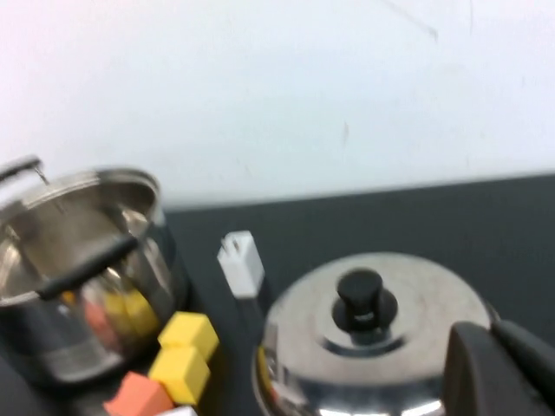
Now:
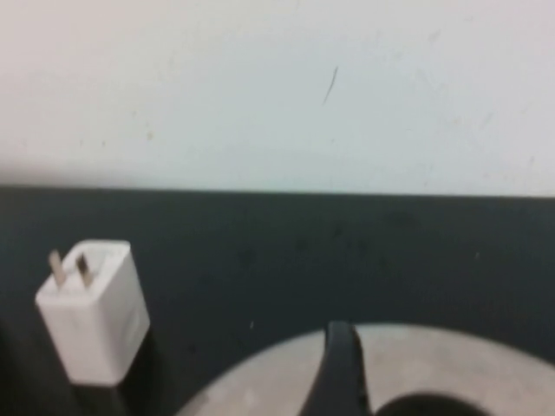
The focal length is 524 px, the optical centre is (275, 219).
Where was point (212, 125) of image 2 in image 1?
[282, 162]
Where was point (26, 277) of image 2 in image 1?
[200, 256]
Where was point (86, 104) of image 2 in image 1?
[213, 159]
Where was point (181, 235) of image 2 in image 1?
[273, 226]
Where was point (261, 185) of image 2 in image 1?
[315, 191]
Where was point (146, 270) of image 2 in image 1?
[258, 246]
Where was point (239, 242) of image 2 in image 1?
[304, 226]
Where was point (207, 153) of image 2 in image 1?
[282, 177]
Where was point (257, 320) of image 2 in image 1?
[315, 264]
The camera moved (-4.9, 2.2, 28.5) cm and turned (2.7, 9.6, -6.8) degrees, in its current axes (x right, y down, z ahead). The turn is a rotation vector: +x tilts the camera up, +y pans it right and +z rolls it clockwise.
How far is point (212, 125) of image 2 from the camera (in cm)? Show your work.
In image 1: (282, 162)
Lens distortion: small
Corrected for the turn = (282, 162) rotated by (-2.7, -9.6, 6.8) degrees = (199, 182)
Parallax in y = 182 - 125 = 57 px
Pixels from centre = 182 - 219 = -37 px
Depth = (focal length * move down - pixels from centre * move ahead) / parallax = (524 * 2.2 - (-37) * 28.5) / 57 = (1152.8 - (-1054.5)) / 57 = 2207.3 / 57 = 38.7 cm
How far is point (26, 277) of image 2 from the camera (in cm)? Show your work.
In image 1: (200, 256)
Lens distortion: small
Corrected for the turn = (200, 256) rotated by (-2.7, -9.6, 6.8) degrees = (101, 268)
Parallax in x = 101 - 26 = 75 px
Pixels from centre = 101 - 275 = -174 px
Depth = (focal length * move right - pixels from centre * move ahead) / parallax = (524 * (-4.9) - (-174) * 28.5) / 75 = (-2567.6 - (-4959)) / 75 = 2391.4 / 75 = 31.9 cm
